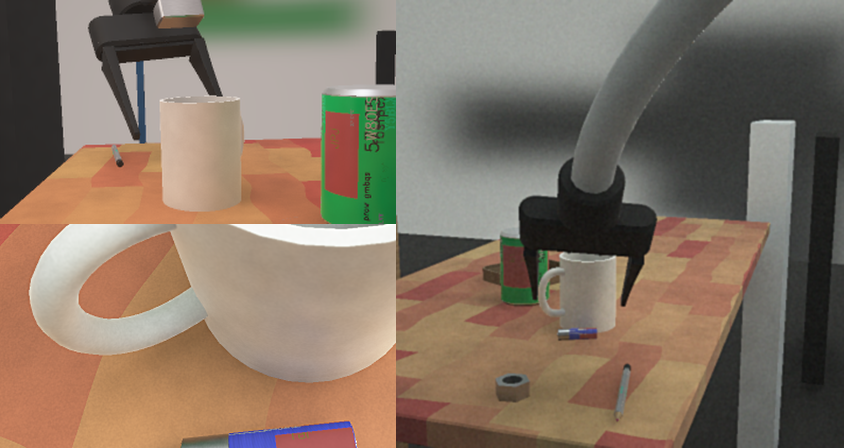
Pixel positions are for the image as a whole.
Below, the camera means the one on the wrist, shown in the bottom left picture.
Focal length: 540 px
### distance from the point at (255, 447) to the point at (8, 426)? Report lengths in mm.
81 millimeters

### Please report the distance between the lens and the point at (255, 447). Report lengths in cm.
15.7 centimeters

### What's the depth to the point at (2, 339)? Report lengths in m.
0.193 meters

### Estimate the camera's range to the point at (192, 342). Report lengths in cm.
18.4 centimeters

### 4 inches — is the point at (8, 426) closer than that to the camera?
no

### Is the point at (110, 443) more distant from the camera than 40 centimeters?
no

